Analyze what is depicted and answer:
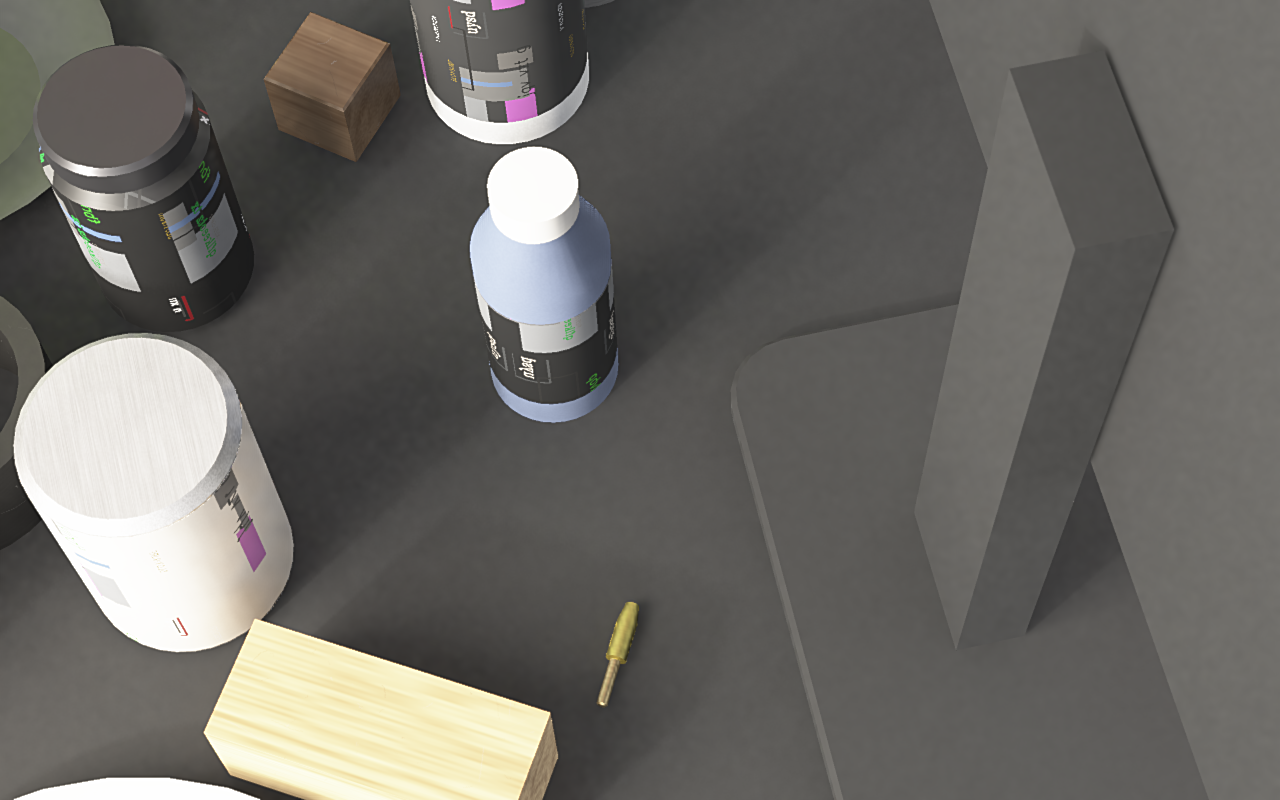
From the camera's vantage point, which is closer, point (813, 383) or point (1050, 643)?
point (1050, 643)

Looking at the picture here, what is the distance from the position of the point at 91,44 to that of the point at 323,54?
0.104 m

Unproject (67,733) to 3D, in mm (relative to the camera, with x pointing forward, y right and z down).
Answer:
(765, -203, 118)

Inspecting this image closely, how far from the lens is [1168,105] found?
51.5 cm

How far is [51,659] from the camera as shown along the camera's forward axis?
77.8 cm

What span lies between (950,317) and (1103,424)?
20.7 cm

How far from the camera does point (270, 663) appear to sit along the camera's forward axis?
2.384ft

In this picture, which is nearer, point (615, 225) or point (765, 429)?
point (765, 429)

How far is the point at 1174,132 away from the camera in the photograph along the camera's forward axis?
1.687ft

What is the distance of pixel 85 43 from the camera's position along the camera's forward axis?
0.887 meters

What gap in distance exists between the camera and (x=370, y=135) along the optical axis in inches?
34.49

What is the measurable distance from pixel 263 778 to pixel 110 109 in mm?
238

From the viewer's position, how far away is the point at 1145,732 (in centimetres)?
74.6

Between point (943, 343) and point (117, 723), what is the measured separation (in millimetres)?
334

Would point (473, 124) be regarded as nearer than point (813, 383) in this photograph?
No

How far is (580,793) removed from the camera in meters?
0.750

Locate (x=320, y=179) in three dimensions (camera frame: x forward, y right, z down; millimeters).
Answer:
(871, -129, -89)

